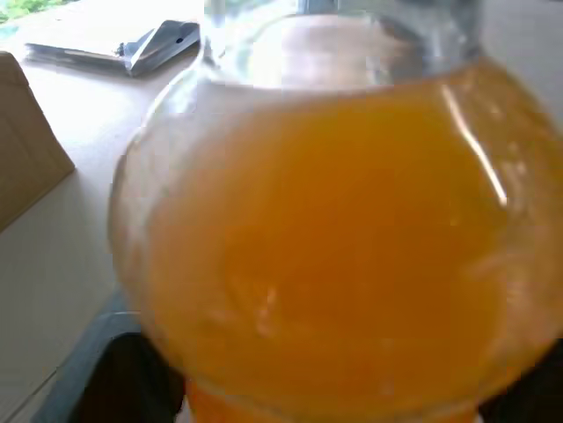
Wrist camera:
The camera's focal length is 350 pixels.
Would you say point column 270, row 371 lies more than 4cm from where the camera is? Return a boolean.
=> True
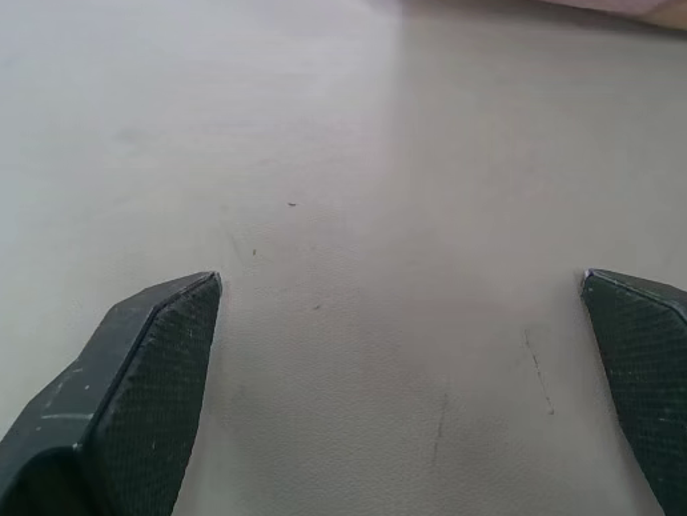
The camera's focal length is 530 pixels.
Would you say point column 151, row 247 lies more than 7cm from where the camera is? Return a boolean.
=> True
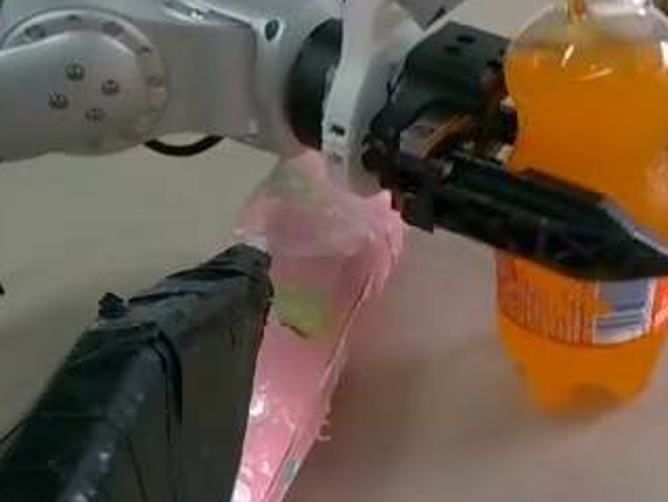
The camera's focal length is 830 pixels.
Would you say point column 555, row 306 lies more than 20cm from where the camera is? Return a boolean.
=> True
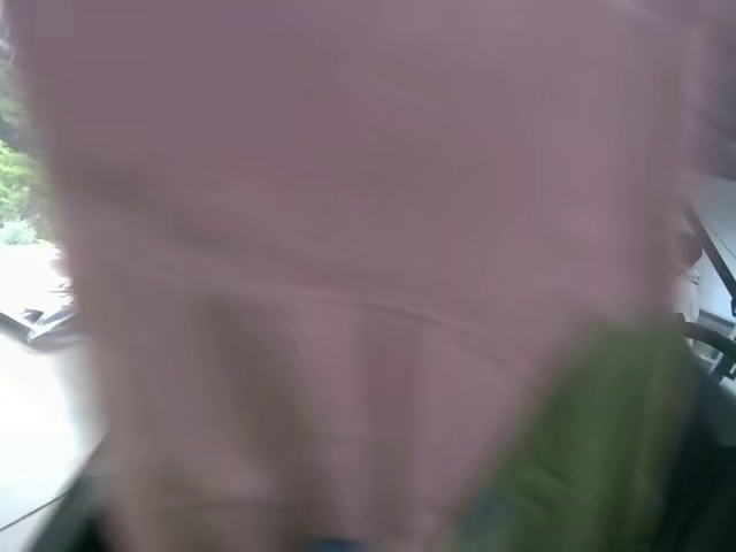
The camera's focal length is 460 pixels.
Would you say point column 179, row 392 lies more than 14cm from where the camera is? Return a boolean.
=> False
